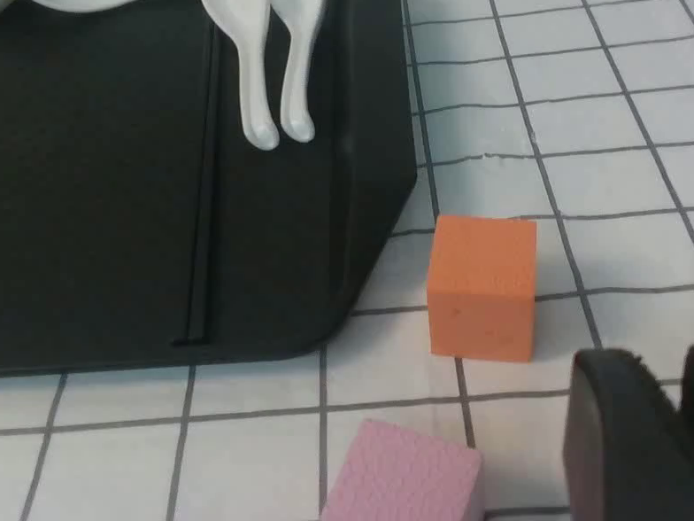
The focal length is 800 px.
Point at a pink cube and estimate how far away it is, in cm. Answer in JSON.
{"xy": [404, 471], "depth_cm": 22.0}
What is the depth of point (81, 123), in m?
0.39
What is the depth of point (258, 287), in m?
0.31
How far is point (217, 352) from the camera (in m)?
0.28
